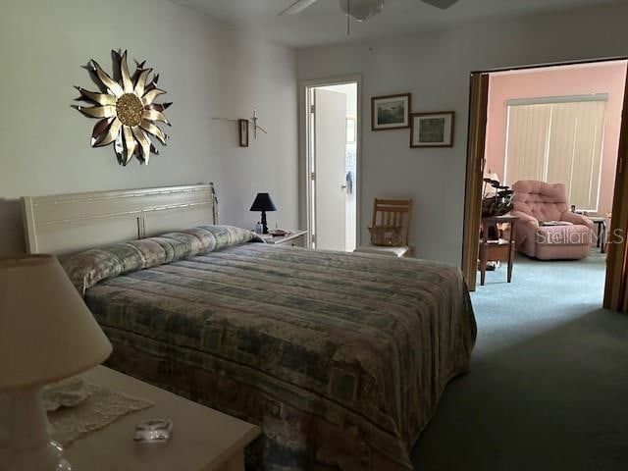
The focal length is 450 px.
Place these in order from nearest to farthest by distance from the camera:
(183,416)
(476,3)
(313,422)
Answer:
(183,416) → (313,422) → (476,3)

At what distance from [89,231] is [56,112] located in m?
0.75

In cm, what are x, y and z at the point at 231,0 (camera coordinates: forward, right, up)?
(345, -63, 180)

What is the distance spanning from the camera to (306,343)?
1684 millimetres

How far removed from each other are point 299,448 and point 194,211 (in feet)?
8.15

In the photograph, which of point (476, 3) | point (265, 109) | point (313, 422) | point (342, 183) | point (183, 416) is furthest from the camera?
point (342, 183)

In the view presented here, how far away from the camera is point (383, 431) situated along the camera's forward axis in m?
1.52

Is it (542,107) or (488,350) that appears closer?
(488,350)

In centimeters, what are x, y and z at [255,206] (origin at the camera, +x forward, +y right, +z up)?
(414, -54, 27)

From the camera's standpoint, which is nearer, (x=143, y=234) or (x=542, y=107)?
(x=143, y=234)

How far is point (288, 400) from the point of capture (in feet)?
5.44

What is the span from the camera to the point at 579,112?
6504 mm

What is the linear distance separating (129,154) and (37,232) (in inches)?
33.8

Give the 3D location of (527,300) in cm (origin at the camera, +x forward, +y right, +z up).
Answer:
(419, 198, -61)

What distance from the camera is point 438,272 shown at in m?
2.63

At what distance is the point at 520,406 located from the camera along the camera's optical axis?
245cm

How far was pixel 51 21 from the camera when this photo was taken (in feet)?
8.85

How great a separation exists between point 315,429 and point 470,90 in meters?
3.62

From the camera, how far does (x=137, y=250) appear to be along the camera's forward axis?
2752mm

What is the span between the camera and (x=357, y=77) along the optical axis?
4734mm

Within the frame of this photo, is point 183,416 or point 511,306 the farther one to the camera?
point 511,306

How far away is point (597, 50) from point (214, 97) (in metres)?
3.22

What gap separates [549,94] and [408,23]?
3.65 m
